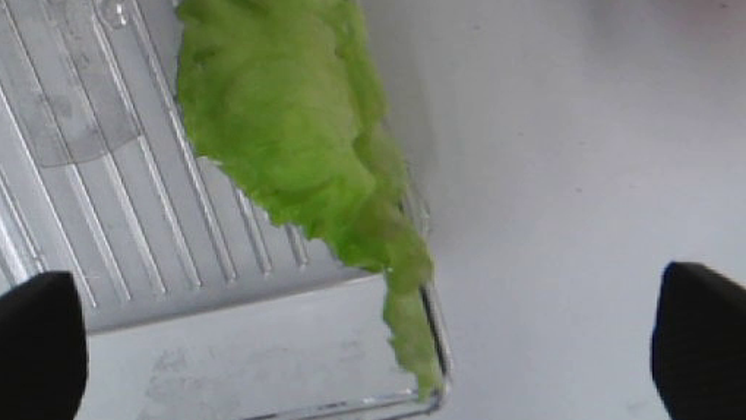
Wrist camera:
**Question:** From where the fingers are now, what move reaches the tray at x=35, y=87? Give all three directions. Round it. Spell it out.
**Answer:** left nine centimetres, then up one centimetre, then forward nine centimetres

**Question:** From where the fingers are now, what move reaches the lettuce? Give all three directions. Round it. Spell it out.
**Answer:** left two centimetres, then up two centimetres, then forward eight centimetres

